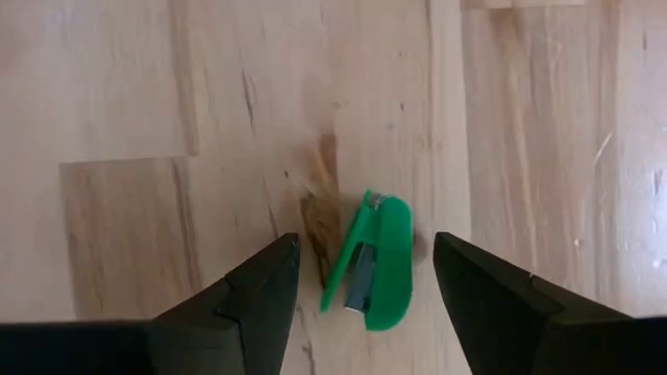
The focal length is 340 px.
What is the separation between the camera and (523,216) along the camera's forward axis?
11.5 centimetres

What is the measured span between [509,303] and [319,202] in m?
0.062

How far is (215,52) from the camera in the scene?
0.108m

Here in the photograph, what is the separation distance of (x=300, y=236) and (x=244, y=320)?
52mm

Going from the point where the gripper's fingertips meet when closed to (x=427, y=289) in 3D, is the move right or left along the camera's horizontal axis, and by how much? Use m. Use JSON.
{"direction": "right", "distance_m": 0.019}

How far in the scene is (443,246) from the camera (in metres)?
0.098

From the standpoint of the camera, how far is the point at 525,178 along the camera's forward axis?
0.115 meters

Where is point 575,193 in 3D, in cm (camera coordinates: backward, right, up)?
(-11.6, 8.2, -0.2)

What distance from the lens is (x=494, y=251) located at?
11.5 cm

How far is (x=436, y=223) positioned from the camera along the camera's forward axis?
0.373ft

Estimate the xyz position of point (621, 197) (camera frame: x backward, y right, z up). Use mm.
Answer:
(-117, 99, -3)

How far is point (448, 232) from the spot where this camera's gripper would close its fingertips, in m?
0.027

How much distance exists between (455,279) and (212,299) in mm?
61

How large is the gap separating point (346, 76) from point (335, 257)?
0.060 m

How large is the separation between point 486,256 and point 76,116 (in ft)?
0.423

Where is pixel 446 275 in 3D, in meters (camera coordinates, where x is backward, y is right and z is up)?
(-0.096, 0.030, -0.025)

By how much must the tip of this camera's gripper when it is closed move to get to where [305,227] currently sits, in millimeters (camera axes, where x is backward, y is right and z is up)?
(-2, -21, 6)

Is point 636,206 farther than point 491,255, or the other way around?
point 636,206

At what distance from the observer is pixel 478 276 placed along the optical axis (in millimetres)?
79

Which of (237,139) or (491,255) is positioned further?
(237,139)

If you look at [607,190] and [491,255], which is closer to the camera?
[491,255]

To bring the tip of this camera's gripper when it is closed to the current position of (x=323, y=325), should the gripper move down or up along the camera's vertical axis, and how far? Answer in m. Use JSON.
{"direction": "down", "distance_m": 0.027}

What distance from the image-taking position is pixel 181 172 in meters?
0.109

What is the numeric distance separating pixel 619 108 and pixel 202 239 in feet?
0.487

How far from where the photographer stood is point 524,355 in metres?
0.064
